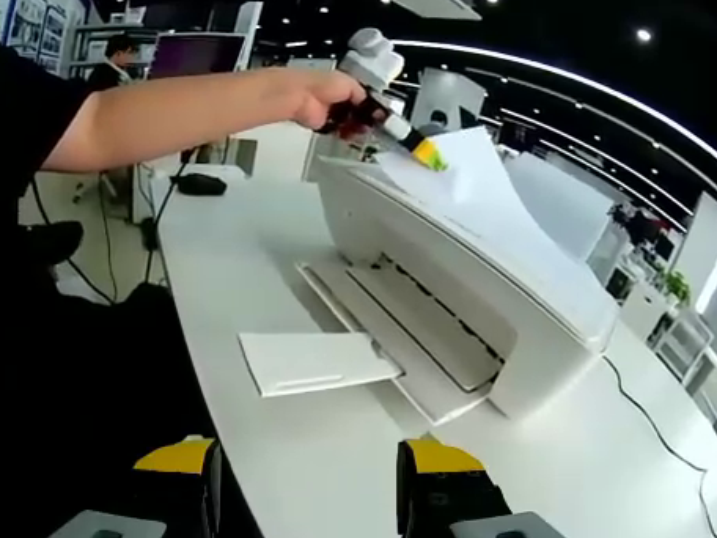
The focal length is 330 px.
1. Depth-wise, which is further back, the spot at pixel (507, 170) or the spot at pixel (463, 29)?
spot at pixel (463, 29)
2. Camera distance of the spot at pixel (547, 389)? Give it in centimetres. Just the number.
24.5
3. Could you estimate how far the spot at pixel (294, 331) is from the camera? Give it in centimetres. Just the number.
33.8
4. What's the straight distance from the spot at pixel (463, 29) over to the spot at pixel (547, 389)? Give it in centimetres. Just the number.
478.5
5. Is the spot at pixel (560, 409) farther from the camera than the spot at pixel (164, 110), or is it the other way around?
spot at pixel (560, 409)
